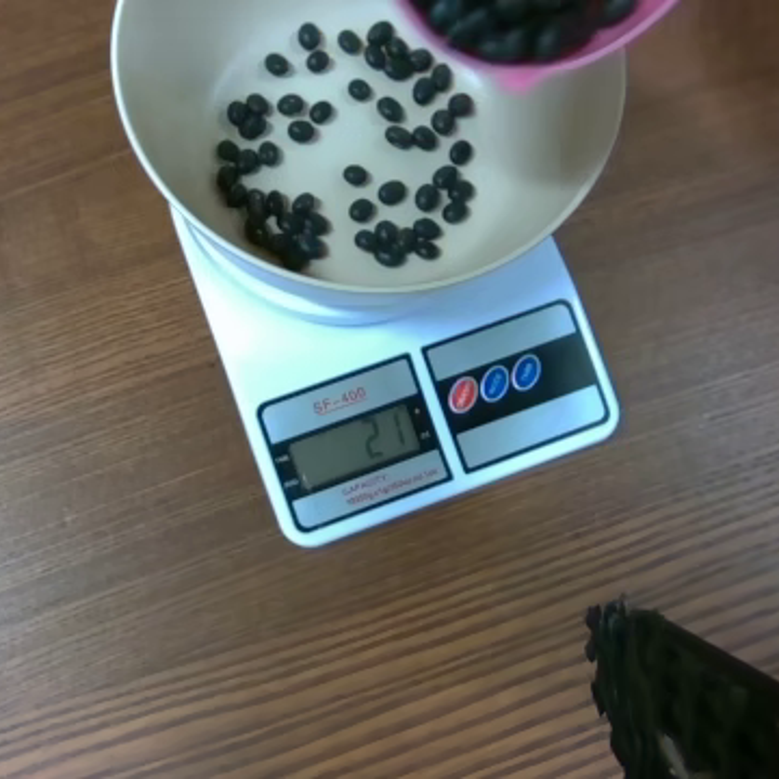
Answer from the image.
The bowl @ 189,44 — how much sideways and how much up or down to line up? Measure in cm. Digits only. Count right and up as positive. (-3.7, +7.4)
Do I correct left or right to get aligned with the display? right
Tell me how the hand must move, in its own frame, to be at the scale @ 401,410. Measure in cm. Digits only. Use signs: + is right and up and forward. (+4.8, -6.3, +18.8)
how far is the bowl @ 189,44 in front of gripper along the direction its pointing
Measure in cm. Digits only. 23.0
